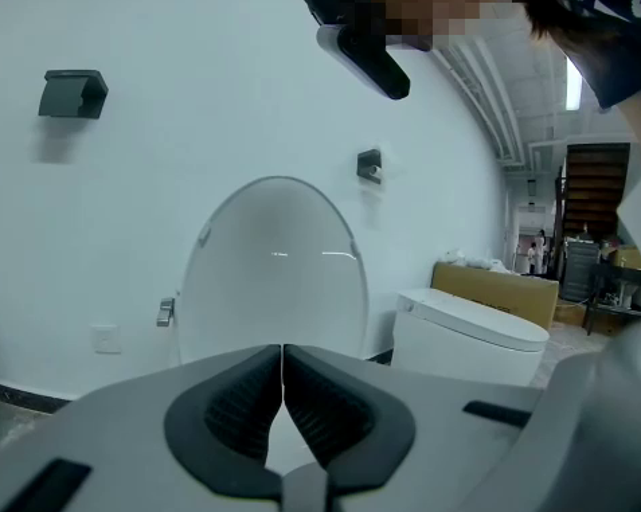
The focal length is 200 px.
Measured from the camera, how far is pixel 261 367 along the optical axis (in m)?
0.085

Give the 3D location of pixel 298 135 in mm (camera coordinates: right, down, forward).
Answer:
(-69, -461, 701)

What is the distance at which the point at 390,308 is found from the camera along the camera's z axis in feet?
3.767

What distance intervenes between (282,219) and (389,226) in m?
0.823

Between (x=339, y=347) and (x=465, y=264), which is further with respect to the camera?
(x=465, y=264)

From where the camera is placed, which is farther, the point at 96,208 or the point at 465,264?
the point at 465,264

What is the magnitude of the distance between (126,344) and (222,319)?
46.8cm

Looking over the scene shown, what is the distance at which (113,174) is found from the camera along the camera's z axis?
1.198ft

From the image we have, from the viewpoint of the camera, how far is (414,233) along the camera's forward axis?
48.05 inches

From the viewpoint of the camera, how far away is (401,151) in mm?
1079

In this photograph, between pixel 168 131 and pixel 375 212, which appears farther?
pixel 375 212

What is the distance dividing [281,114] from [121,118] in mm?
543

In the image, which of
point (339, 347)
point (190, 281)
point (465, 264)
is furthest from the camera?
point (465, 264)

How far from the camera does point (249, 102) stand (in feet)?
1.880

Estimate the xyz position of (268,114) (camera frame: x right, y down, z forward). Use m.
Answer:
(-0.171, -0.509, 0.620)

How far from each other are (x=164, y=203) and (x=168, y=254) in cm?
15.2

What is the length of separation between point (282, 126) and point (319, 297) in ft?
2.059

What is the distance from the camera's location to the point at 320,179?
0.778 metres

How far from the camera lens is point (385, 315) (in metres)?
1.125

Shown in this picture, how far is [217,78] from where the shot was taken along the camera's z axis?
493 mm

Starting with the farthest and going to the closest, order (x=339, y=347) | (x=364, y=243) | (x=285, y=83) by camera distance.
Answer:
(x=364, y=243), (x=285, y=83), (x=339, y=347)

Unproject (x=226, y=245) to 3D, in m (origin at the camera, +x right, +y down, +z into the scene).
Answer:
(-0.152, -0.017, 0.305)

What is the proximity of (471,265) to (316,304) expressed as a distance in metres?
1.523
